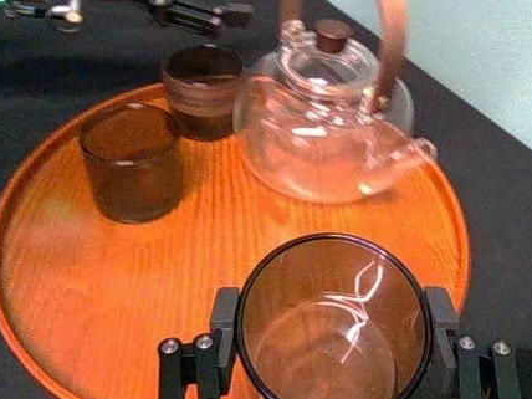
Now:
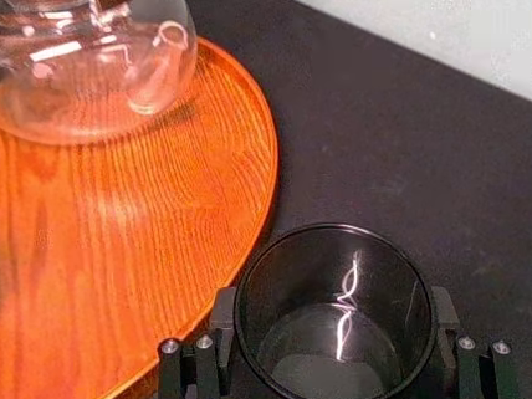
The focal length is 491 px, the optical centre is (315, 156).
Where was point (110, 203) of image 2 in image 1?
hidden
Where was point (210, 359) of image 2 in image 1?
on the gripper
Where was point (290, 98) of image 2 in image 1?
[469, 202]
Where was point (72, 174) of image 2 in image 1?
[298, 223]
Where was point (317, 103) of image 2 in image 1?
[492, 212]
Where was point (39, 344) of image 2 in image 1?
hidden
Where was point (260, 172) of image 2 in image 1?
[445, 263]
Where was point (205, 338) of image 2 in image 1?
on the gripper
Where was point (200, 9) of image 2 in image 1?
hidden
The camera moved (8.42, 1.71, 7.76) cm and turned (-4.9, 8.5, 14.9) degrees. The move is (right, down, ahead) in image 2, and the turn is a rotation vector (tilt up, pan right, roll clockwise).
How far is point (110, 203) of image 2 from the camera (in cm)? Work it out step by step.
In image 1: hidden, so can't triangulate
Estimated depth: about 26.8 cm
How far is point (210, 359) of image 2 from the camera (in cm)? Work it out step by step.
In image 1: it moves with the camera, so can't triangulate
Estimated depth: about 15.1 cm
